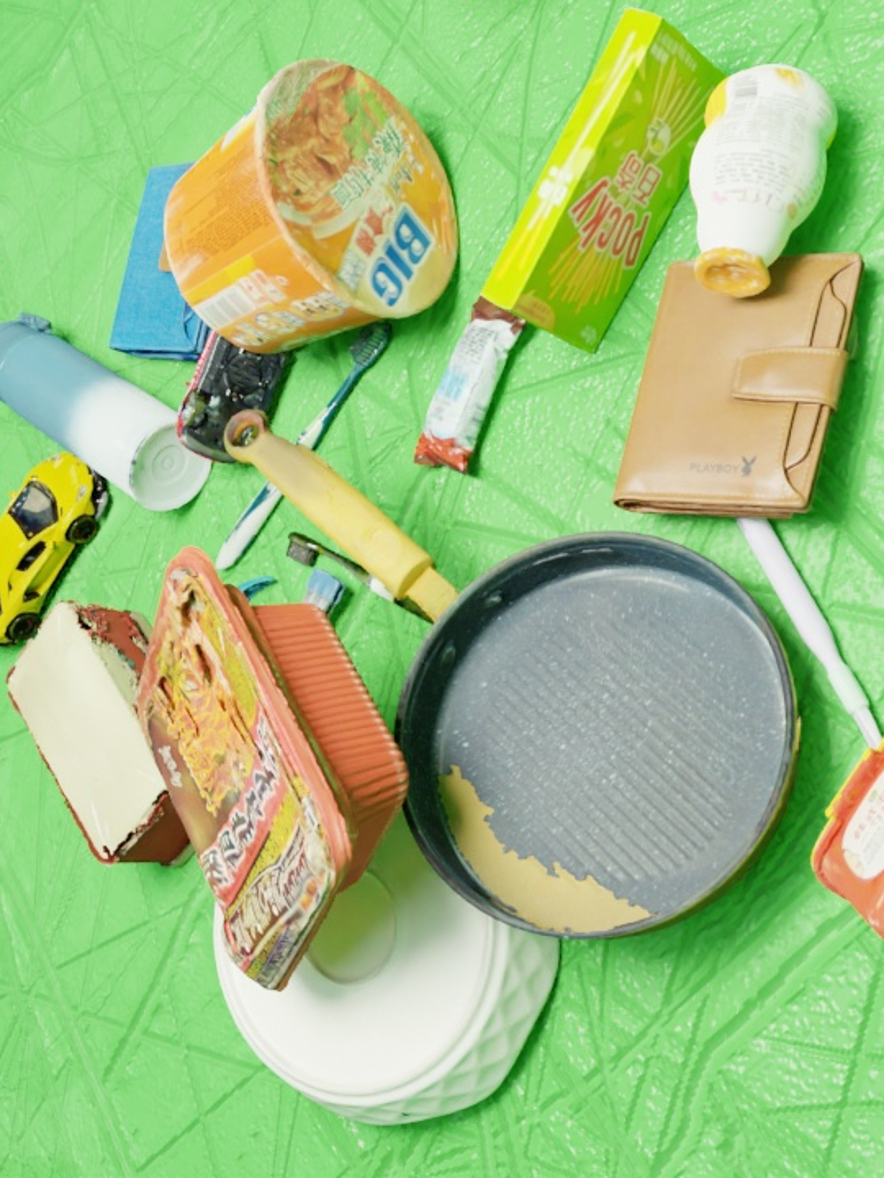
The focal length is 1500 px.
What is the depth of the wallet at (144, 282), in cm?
100.9
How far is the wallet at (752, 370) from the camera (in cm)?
72.5
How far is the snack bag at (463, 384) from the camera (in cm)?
84.2
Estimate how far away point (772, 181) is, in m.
0.684
